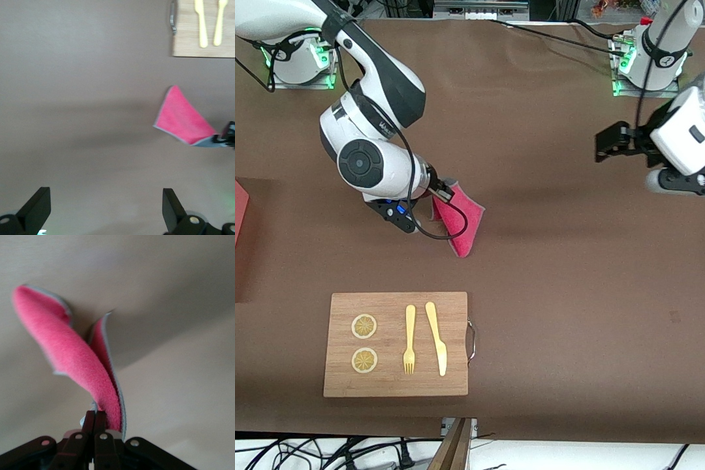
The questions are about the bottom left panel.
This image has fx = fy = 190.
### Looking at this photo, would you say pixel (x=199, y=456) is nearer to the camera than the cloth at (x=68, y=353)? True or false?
false

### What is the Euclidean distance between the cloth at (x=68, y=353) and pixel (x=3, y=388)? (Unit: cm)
21.4 cm

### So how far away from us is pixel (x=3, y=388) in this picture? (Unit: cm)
32.7 cm

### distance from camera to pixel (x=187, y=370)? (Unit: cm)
32.7 cm

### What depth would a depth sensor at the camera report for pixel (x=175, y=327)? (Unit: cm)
28.7 cm

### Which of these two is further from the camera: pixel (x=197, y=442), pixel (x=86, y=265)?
pixel (x=197, y=442)

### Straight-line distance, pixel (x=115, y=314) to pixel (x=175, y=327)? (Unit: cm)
9.2 cm

